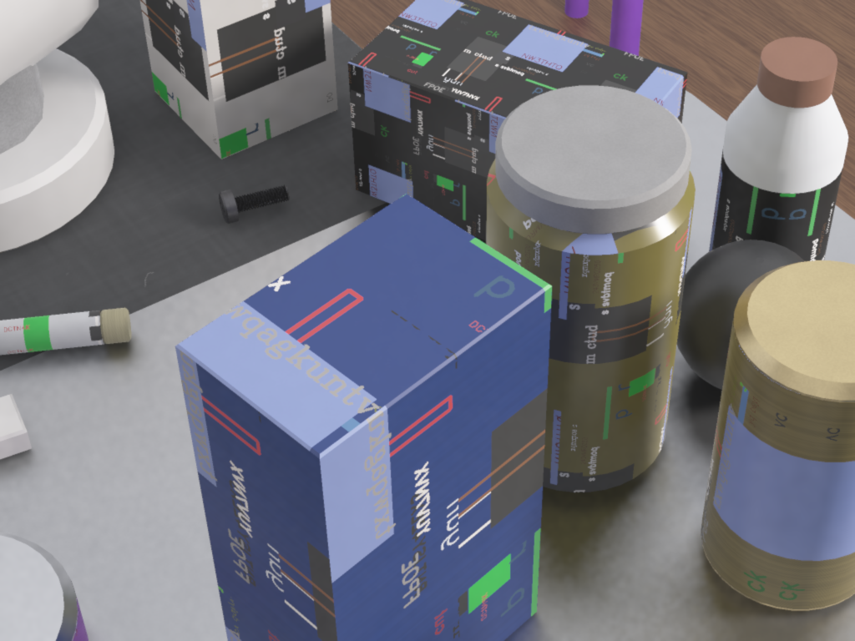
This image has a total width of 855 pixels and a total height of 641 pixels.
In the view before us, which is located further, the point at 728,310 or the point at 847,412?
the point at 728,310

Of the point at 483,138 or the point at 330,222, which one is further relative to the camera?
the point at 330,222

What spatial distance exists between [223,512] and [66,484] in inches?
6.32

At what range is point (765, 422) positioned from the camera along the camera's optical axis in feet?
1.811

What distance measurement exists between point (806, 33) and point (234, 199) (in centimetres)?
132.1

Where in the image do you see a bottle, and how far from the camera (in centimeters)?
(783,153), 66.4 centimeters

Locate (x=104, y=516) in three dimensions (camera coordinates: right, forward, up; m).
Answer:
(-0.127, 0.653, -0.077)

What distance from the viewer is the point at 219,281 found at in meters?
0.748

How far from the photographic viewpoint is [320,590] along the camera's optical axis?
501 millimetres

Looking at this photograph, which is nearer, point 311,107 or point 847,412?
point 847,412

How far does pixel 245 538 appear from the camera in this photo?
0.524 metres

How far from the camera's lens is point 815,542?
1.907 ft

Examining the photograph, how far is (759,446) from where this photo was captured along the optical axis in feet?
1.841

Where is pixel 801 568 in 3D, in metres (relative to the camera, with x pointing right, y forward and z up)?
(0.134, 0.592, -0.089)

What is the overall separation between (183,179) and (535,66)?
7.25 inches

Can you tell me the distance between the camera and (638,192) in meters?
0.553

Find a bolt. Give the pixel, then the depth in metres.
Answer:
[250, 201], 0.774 metres

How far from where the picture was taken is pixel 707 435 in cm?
67.7

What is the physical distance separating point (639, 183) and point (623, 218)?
0.52 inches
